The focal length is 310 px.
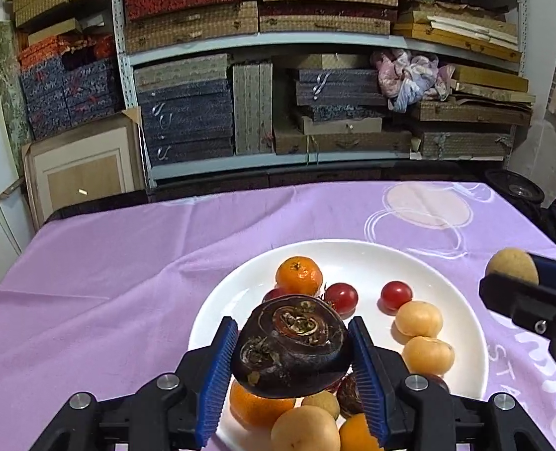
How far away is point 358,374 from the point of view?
0.302 feet

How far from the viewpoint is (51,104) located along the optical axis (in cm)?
107.7

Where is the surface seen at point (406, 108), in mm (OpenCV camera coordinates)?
(512, -485, 1104)

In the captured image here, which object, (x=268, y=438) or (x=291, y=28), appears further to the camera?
(x=291, y=28)

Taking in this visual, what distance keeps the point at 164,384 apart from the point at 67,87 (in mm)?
1528

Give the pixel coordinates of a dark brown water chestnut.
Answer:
(293, 346)

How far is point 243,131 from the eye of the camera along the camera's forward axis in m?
1.266

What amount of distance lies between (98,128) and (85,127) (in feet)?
0.241

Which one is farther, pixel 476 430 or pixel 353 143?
pixel 353 143

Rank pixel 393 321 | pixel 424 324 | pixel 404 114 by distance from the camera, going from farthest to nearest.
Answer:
pixel 404 114 > pixel 393 321 > pixel 424 324

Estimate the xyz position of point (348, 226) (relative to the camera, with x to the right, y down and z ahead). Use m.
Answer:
(0.101, 0.001, 0.427)

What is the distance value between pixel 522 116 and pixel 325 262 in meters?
1.520

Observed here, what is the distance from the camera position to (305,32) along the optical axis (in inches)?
40.41

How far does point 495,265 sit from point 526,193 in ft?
4.887

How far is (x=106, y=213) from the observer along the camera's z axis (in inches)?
20.36

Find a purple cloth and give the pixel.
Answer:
(102, 286)

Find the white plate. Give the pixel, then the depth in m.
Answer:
[237,290], 0.296 m

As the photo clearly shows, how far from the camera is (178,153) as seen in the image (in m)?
1.269

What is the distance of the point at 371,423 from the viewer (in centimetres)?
7.1

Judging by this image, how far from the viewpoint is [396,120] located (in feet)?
4.185
